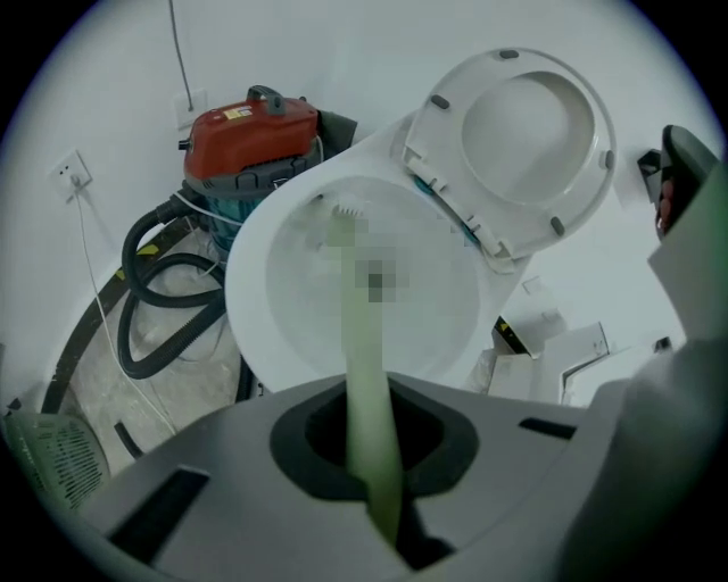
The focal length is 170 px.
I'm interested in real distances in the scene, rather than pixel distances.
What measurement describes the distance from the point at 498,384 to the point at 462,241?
87.3 centimetres

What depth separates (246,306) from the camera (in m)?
0.13

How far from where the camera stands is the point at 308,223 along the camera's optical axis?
270mm

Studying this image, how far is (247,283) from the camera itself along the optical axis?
5.38 inches

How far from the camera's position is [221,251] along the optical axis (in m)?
0.41

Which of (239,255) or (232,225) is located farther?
(232,225)

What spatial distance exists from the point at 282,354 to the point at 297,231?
7.66 inches

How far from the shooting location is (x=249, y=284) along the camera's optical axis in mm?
137

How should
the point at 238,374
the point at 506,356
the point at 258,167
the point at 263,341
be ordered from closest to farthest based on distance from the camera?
the point at 263,341, the point at 258,167, the point at 238,374, the point at 506,356

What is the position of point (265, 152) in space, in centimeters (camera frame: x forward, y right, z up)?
(23.7, -18.2, 25.0)

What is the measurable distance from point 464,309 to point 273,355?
1.015 ft

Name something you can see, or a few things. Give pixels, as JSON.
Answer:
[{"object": "vacuum cleaner", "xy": [250, 131]}, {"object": "raised lid", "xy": [528, 135]}, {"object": "toilet brush", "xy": [366, 375]}]

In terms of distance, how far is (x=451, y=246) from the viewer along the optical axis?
33.0 centimetres

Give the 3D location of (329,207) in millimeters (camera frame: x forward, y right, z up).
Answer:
(288, -65, 148)

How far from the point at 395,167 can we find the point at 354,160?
0.10m

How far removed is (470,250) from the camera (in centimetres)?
31.0

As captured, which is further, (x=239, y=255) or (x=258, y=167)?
(x=258, y=167)

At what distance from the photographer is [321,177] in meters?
0.22
